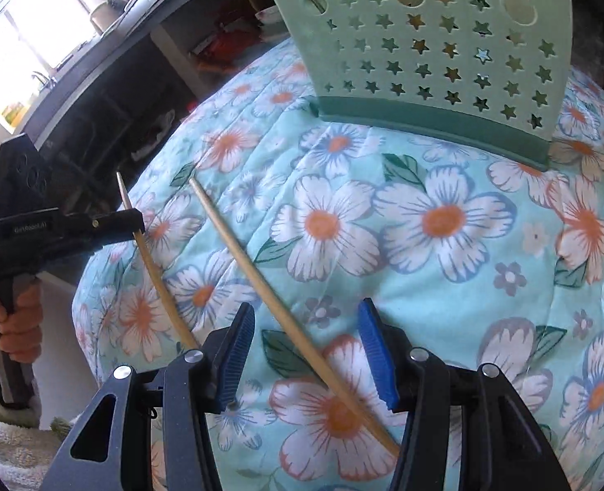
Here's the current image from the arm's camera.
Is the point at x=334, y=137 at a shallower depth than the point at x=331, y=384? No
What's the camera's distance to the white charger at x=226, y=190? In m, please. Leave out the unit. No white charger in this image
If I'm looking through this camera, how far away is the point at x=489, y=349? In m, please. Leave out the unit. 0.081
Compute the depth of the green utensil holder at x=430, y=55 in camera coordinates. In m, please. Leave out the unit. 0.099
